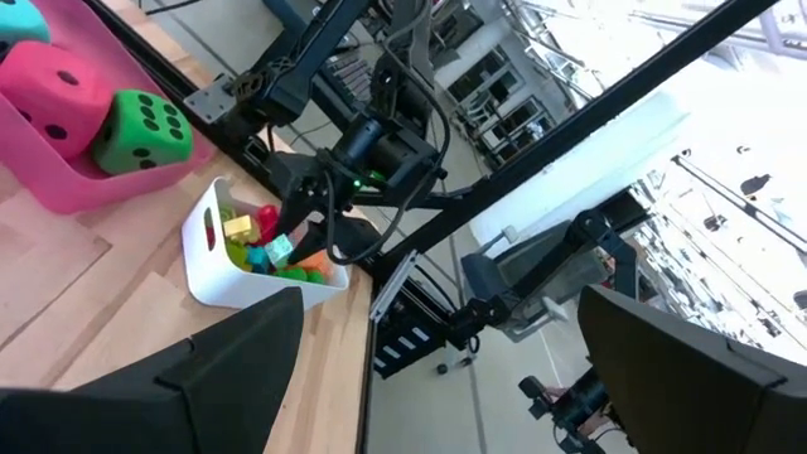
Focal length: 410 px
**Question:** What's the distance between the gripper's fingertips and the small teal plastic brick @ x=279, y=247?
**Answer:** 438mm

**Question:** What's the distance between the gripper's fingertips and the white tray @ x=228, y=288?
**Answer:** 397mm

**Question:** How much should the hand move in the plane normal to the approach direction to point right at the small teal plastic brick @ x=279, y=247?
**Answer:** left: 172mm; down: 140mm

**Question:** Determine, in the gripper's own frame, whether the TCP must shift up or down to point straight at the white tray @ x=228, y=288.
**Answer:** down

